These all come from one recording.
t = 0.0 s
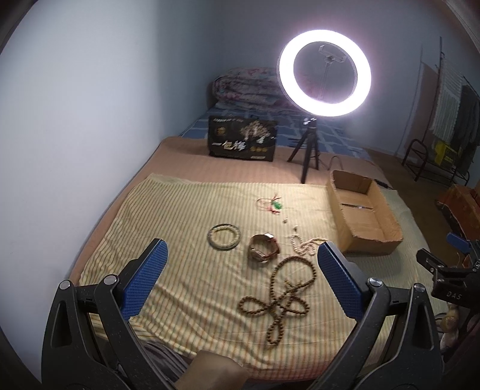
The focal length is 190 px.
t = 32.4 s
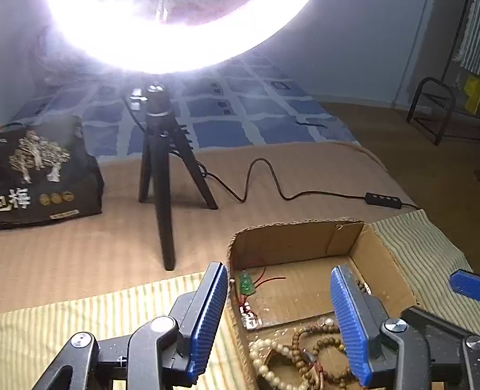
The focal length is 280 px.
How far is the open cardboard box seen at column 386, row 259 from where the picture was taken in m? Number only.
0.274
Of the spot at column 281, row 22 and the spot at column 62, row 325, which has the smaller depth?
spot at column 281, row 22
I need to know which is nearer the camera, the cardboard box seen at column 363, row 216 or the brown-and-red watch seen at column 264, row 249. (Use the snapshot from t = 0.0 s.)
brown-and-red watch
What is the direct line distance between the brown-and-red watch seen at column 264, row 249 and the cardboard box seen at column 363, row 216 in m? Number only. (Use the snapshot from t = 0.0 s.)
0.311
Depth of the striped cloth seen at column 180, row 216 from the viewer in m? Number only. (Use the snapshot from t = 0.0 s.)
0.422
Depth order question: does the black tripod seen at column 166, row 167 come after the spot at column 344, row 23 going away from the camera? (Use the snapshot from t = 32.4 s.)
no
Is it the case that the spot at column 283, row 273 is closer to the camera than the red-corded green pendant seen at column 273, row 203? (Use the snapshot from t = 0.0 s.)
yes
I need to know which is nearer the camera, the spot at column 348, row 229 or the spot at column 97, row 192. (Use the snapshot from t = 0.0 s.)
spot at column 348, row 229
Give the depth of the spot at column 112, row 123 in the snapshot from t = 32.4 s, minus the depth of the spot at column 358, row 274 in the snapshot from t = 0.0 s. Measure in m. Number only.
0.545
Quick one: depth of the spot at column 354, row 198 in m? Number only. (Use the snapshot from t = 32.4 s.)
0.447
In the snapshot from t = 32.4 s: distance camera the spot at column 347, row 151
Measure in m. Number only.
0.569
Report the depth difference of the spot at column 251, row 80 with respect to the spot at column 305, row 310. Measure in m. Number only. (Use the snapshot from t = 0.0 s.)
0.826
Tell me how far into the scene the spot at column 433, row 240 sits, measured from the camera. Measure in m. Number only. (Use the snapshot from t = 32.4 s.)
0.370
